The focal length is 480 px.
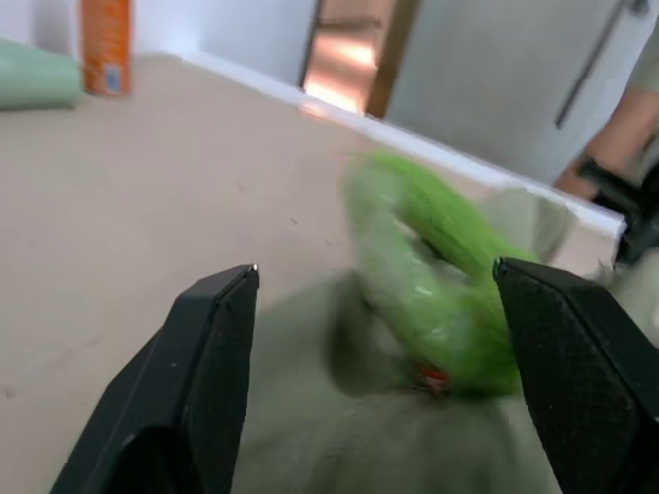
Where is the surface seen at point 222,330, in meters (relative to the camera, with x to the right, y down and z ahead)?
(-0.017, 0.013, 0.074)

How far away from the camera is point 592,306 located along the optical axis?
72 millimetres

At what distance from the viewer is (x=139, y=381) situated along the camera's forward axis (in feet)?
0.205

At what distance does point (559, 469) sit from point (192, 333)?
6.1 centimetres

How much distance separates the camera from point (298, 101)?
80.2 cm

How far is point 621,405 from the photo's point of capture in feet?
0.195

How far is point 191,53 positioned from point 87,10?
31.8 centimetres

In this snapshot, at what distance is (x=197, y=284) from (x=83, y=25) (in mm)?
578

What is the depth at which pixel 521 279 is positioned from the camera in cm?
9.1

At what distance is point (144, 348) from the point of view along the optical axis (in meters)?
0.069

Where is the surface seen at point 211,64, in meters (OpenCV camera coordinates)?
(-0.208, -0.325, 0.837)

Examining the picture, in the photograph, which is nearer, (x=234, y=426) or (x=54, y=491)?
(x=54, y=491)

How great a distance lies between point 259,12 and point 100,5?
46.9 centimetres

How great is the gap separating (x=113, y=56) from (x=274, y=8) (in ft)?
1.674

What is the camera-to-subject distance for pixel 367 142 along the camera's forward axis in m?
0.737

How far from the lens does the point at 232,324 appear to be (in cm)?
8.0

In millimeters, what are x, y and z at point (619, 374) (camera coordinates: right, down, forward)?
(38, 17, 60)

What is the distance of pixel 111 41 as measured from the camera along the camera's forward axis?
0.540m
